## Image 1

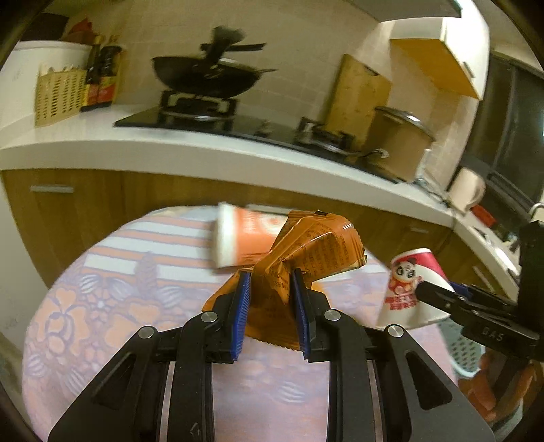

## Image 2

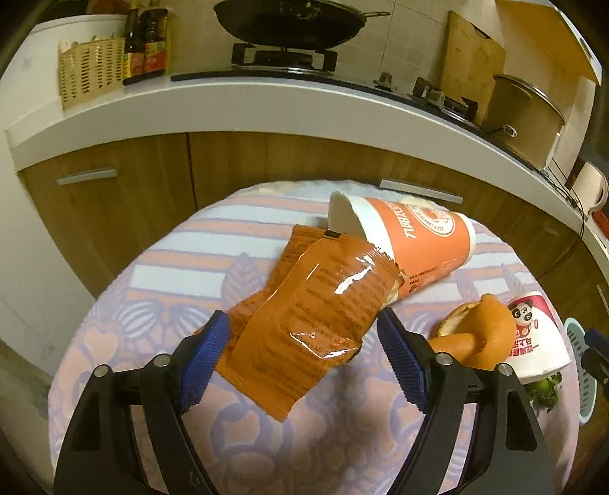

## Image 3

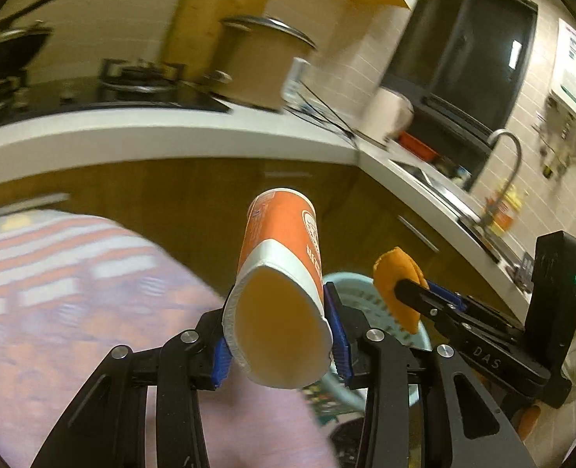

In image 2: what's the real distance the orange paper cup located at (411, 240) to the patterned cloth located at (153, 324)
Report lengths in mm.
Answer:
171 millimetres
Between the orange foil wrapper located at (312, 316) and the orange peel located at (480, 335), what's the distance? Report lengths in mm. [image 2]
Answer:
107 millimetres
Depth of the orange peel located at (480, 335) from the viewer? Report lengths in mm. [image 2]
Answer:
107 millimetres
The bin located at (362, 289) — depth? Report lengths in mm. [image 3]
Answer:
455 millimetres
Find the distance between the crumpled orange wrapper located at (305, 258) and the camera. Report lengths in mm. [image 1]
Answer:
117 millimetres
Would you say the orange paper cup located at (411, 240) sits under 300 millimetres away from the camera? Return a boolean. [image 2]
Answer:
True
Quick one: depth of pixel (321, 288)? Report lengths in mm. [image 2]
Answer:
110 millimetres
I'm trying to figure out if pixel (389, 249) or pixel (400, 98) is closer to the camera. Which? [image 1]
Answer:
Pixel (389, 249)
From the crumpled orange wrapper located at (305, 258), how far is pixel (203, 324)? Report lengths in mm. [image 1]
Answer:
68 millimetres
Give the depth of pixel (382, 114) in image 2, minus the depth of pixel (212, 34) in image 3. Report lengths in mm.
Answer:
-371 millimetres
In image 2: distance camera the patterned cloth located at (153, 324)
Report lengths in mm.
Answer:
118 millimetres
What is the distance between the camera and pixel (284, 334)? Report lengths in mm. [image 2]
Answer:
101 millimetres
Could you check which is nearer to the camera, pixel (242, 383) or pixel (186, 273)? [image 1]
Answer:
Pixel (242, 383)
